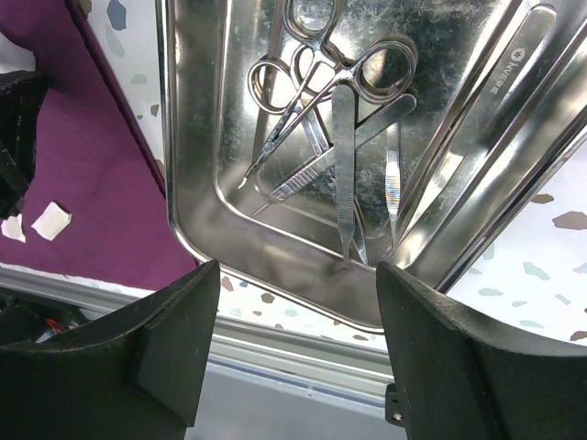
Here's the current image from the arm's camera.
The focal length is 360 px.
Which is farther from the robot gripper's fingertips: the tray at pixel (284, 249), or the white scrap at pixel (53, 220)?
The white scrap.
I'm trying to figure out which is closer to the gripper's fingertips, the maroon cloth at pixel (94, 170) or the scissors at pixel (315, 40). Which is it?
The scissors.
